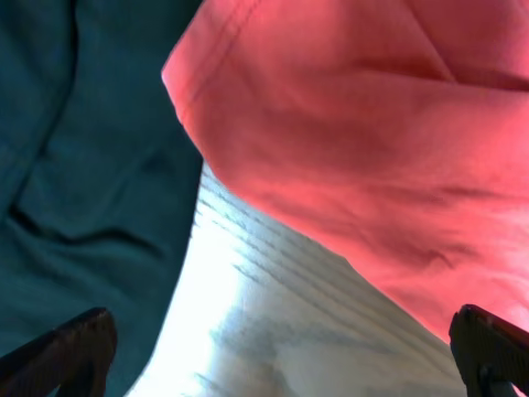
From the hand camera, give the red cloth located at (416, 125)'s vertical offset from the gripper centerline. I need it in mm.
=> up: 24 millimetres
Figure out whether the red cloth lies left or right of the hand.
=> right
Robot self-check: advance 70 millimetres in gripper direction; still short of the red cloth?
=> yes
